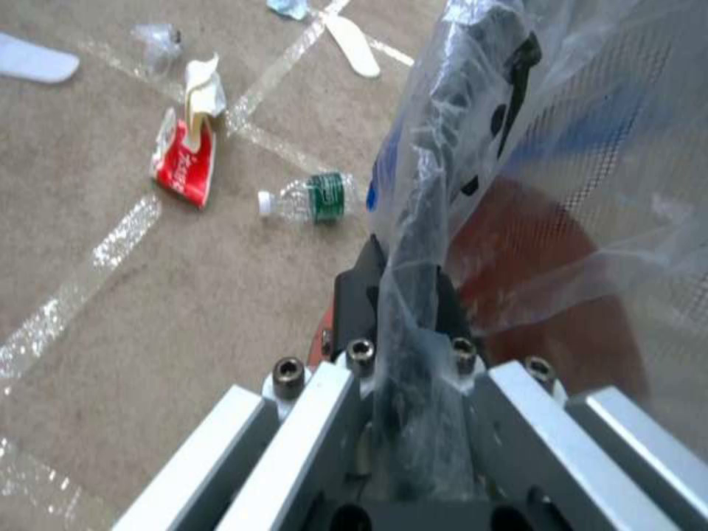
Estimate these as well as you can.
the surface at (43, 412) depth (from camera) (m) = 0.412
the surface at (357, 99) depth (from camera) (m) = 0.923
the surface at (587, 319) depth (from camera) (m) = 0.194
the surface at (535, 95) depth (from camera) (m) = 0.135
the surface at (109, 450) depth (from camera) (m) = 0.409
